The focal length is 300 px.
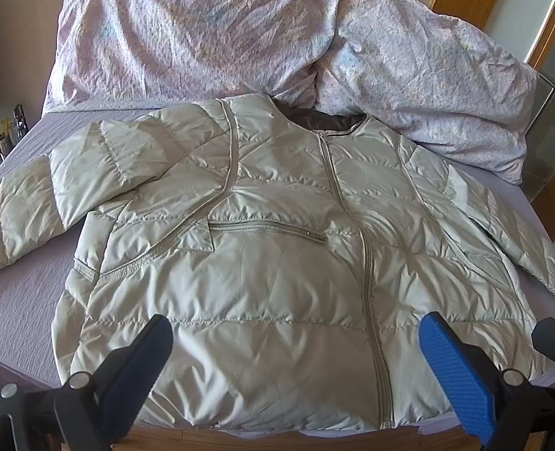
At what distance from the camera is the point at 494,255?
0.356 m

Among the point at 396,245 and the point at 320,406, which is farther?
the point at 396,245

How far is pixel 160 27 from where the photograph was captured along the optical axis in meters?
0.422

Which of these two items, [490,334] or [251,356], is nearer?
[251,356]

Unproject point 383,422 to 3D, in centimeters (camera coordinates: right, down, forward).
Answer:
(8.8, 17.0, 20.2)

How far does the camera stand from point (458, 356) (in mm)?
75

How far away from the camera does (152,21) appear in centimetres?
41.4

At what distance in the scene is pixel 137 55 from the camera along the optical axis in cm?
44.3

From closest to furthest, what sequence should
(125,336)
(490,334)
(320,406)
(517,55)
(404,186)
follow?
(320,406), (125,336), (490,334), (404,186), (517,55)

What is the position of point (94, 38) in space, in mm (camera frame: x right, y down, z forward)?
(-374, -374, 421)

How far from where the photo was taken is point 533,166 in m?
1.032

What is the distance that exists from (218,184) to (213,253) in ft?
0.374

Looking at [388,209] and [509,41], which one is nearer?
[388,209]

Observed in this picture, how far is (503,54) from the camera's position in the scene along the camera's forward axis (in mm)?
451

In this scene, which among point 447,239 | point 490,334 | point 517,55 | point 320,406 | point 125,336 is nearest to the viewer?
point 320,406

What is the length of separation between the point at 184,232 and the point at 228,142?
0.197 metres

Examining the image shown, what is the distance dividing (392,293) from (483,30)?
0.728m

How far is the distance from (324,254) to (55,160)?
1.292ft

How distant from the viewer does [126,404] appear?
0.069 metres

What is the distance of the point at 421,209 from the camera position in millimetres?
400

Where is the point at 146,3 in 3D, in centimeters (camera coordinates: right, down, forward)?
(-25.0, -41.0, 39.4)

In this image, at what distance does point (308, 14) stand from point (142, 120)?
360 mm

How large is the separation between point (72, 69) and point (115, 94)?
12.4 centimetres
